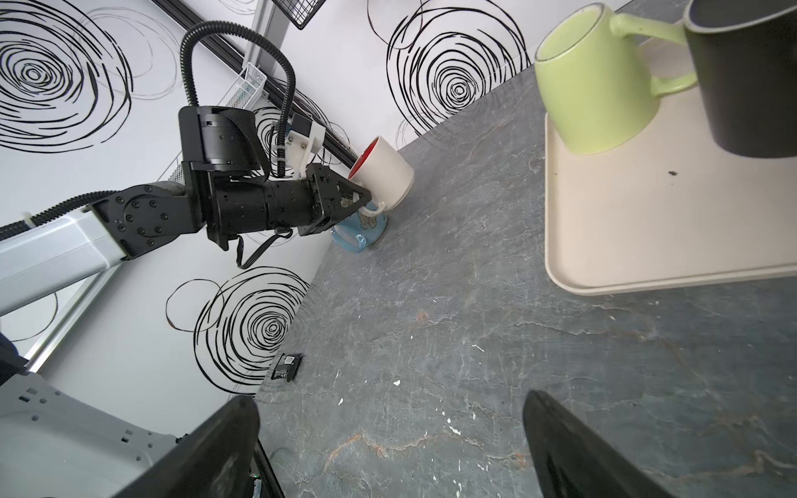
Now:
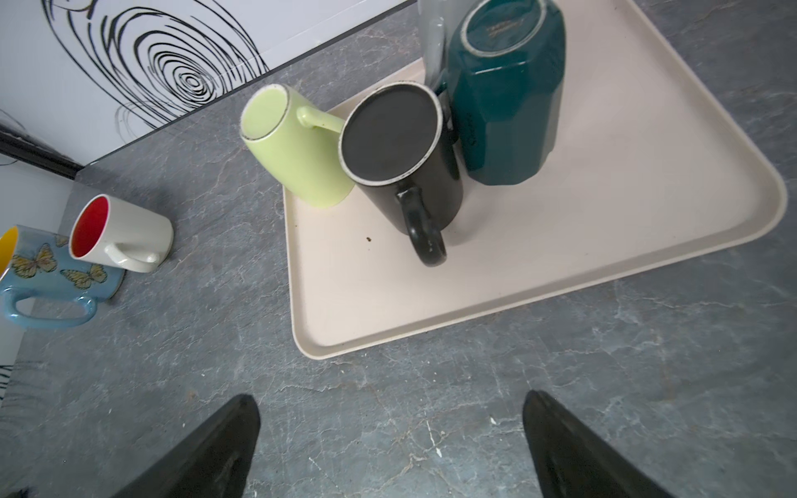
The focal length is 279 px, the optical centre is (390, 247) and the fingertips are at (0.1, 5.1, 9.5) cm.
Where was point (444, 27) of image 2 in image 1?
out of view
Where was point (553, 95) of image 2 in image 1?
out of view
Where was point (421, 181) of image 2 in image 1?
out of view
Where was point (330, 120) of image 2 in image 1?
[651, 22]
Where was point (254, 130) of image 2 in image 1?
[553, 49]
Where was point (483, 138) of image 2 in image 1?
out of view
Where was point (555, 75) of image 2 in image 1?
out of view
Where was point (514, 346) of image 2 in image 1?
out of view
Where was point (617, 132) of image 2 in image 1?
out of view
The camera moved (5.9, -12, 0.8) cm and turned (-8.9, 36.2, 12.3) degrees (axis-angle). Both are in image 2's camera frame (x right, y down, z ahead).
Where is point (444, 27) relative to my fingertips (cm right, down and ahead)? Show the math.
In image 1: out of view, so can't triangulate
Estimated depth ≈ 21.0 cm
Right of the camera ≈ 4.1 cm
Down from the camera ≈ -15.5 cm
Offset = (right, down, depth) - fingertips = (4.1, -15.5, 21.0) - (0.1, 5.1, 9.5) = (4.0, -20.6, 11.5) cm
Between the fingers? no
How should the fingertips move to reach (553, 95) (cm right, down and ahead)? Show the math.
In image 1: out of view, so can't triangulate
Estimated depth ≈ 17.8 cm
Right of the camera ≈ 10.5 cm
Down from the camera ≈ -9.1 cm
Offset = (right, down, depth) - fingertips = (10.5, -9.1, 17.8) - (0.1, 5.1, 9.5) = (10.4, -14.2, 8.3) cm
Between the fingers? no
